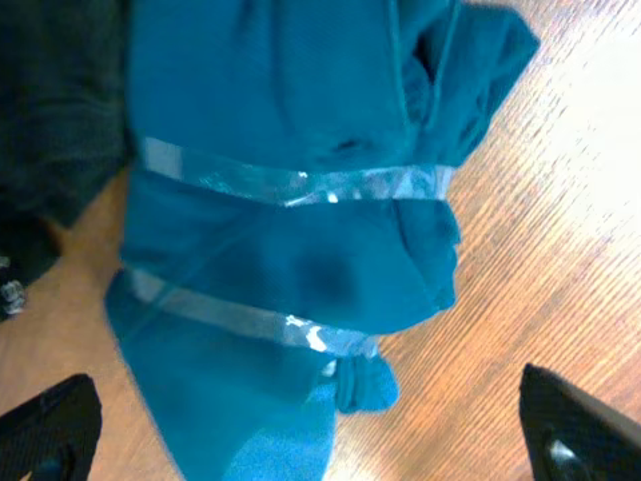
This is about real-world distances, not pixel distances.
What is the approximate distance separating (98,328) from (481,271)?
212 millimetres

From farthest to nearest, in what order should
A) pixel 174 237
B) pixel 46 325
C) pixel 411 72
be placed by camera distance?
1. pixel 46 325
2. pixel 174 237
3. pixel 411 72

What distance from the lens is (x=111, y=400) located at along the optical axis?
0.856 feet

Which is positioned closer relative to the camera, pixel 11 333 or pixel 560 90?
pixel 560 90

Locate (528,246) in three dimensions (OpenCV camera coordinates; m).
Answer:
(0.094, 0.003, 0.204)

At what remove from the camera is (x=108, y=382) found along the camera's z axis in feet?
0.843

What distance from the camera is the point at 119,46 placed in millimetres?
173

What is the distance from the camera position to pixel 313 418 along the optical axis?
0.620ft

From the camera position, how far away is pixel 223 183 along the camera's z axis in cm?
15.0

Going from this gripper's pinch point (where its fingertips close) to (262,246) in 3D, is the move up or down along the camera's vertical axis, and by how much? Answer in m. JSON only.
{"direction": "up", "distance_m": 0.032}

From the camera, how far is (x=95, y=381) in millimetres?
258

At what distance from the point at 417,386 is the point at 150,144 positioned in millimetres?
179

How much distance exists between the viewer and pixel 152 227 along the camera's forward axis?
6.52 inches

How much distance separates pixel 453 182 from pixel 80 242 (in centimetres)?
19.4

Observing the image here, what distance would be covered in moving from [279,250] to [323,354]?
0.049m

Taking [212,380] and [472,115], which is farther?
[212,380]

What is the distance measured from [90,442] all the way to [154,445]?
0.207 m

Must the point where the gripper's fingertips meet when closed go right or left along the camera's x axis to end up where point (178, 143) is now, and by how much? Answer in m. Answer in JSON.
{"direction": "left", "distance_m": 0.043}

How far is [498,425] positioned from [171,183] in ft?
0.681

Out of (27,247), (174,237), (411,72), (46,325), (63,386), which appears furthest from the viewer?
(46,325)

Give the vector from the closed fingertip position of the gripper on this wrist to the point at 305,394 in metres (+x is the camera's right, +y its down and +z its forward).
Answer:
(0.000, 0.029, 0.084)

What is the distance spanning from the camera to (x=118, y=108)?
0.182 metres

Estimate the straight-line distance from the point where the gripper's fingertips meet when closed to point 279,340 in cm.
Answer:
7.7

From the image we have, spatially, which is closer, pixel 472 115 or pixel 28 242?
pixel 472 115

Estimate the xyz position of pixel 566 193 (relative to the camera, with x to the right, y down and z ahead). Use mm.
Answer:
(107, -21, 195)

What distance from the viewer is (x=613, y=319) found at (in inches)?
8.30

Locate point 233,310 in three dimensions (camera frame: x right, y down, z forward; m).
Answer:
(-0.034, 0.027, 0.168)
